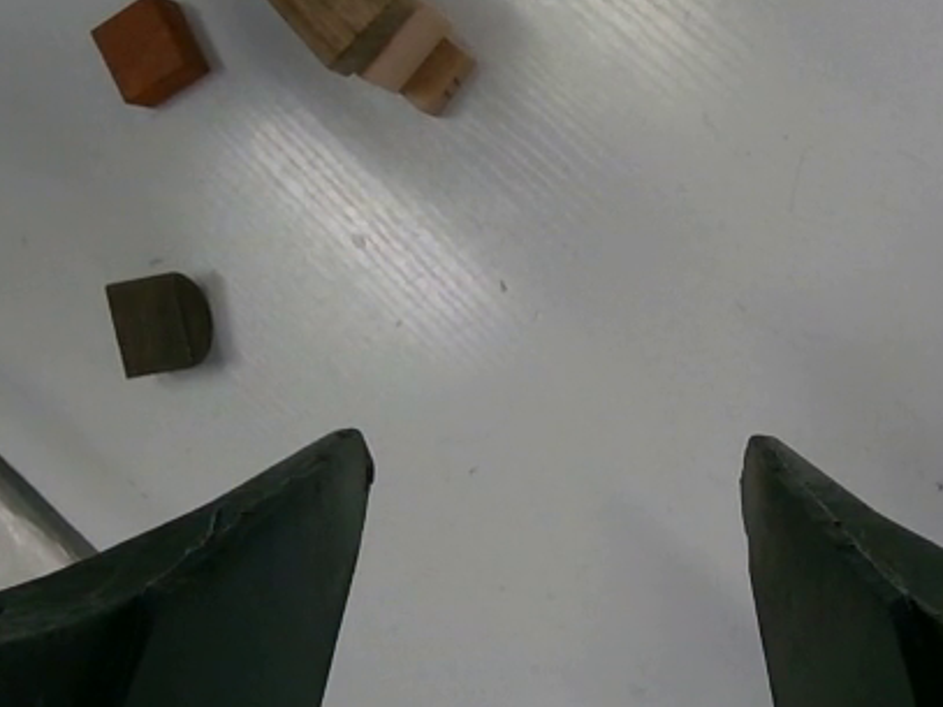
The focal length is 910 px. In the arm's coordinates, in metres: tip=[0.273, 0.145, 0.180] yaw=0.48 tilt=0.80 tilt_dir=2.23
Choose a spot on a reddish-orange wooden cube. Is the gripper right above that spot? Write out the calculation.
Reddish-orange wooden cube: pixel (151, 49)
Where the gripper would land: (663, 348)
Gap right in the picture ≈ -0.181 m
Gap up in the picture ≈ 0.104 m
Picture right, in the arm's axes = (cos(yaw), sin(yaw)) = (cos(0.48), sin(0.48)) = (0.887, 0.462)
Picture up, in the arm's axes = (-sin(yaw), cos(yaw)) = (-0.462, 0.887)
Move = gap right · picture right + gap up · picture up = -0.181 · (0.887, 0.462) + 0.104 · (-0.462, 0.887) = (-0.209, 0.009) m
Target = tip + move = (0.273, 0.145) + (-0.209, 0.009) = (0.064, 0.154) m
Distance to move = √((-0.209)² + 0.009²) = 0.209 m
Lined up (within 0.02 m)? 0.209 ≥ 0.02, so no
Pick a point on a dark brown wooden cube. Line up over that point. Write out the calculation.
Dark brown wooden cube: pixel (161, 311)
Where the gripper would land: (663, 348)
Gap right in the picture ≈ -0.180 m
Gap up in the picture ≈ 0.011 m
Picture right, in the arm's axes = (cos(yaw), sin(yaw)) = (cos(0.48), sin(0.48)) = (0.887, 0.462)
Picture up, in the arm's axes = (-sin(yaw), cos(yaw)) = (-0.462, 0.887)
Move = gap right · picture right + gap up · picture up = -0.180 · (0.887, 0.462) + 0.011 · (-0.462, 0.887) = (-0.165, -0.073) m
Target = tip + move = (0.273, 0.145) + (-0.165, -0.073) = (0.108, 0.072) m
Distance to move = √((-0.165)² + (-0.073)²) = 0.180 m
Already lined up (within 0.02 m)? 0.180 ≥ 0.02, so no
